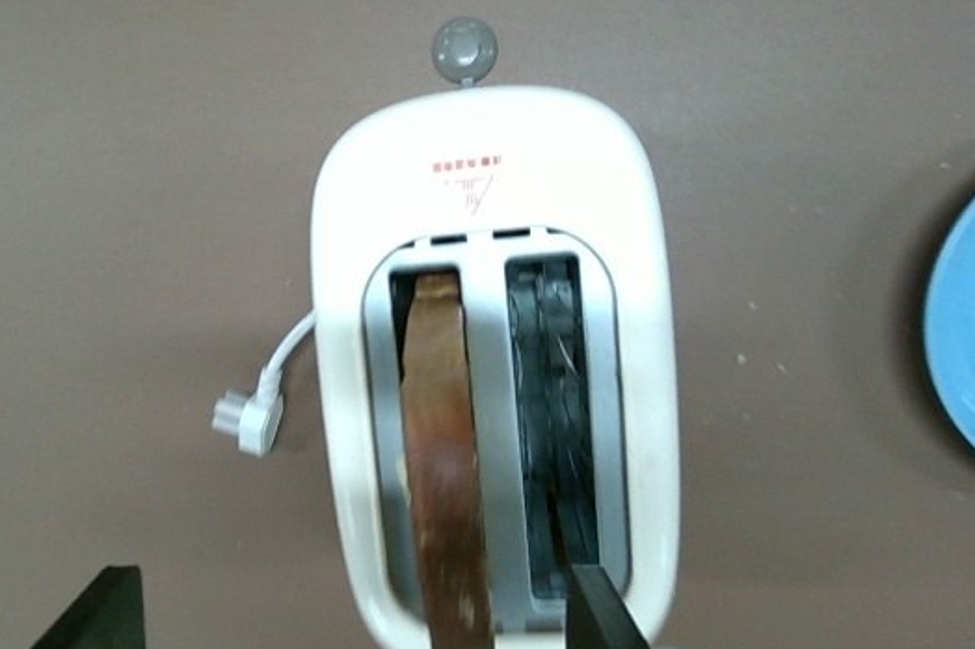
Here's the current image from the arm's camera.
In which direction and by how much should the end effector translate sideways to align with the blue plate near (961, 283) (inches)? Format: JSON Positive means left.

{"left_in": -11.8}

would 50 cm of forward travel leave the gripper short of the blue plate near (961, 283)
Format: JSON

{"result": false}

